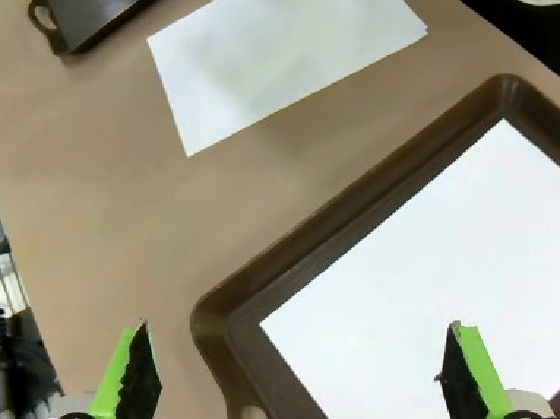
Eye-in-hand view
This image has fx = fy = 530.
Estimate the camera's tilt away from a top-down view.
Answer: Approximately 28 deg.
